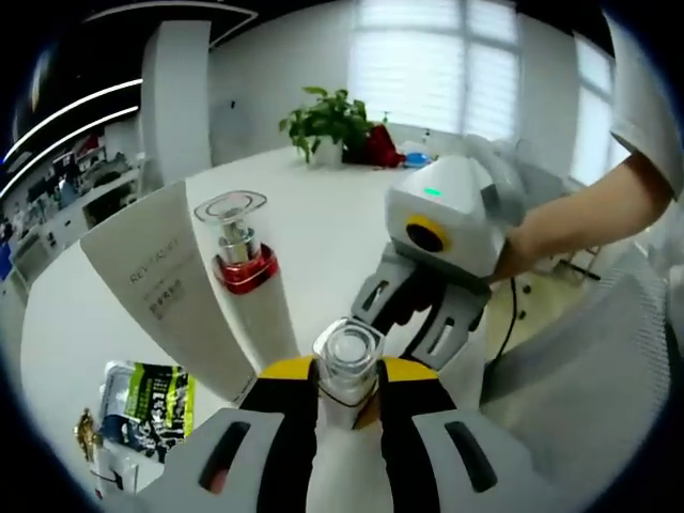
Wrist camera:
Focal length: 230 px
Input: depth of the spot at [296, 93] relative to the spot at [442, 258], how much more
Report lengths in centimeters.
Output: 202 cm
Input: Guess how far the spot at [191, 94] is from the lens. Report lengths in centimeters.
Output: 169 cm
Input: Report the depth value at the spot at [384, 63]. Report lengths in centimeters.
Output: 166 cm
